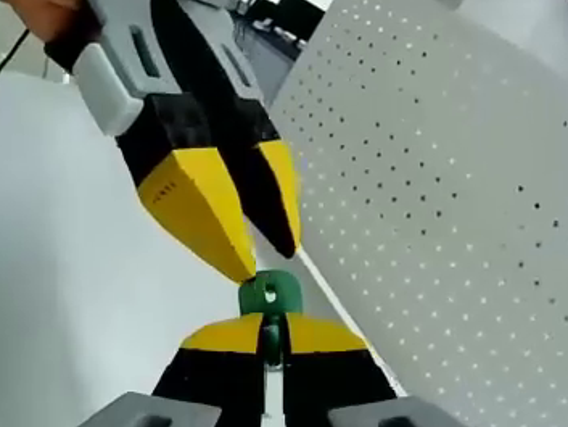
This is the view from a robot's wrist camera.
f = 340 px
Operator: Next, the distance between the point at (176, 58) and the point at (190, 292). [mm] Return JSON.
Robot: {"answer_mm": 246}
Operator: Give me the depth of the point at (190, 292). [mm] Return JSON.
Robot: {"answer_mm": 330}
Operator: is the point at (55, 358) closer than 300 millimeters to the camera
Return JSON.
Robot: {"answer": true}
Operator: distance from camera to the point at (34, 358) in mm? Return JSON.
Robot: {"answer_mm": 187}
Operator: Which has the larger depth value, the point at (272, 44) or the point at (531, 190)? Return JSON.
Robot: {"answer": "point at (272, 44)"}
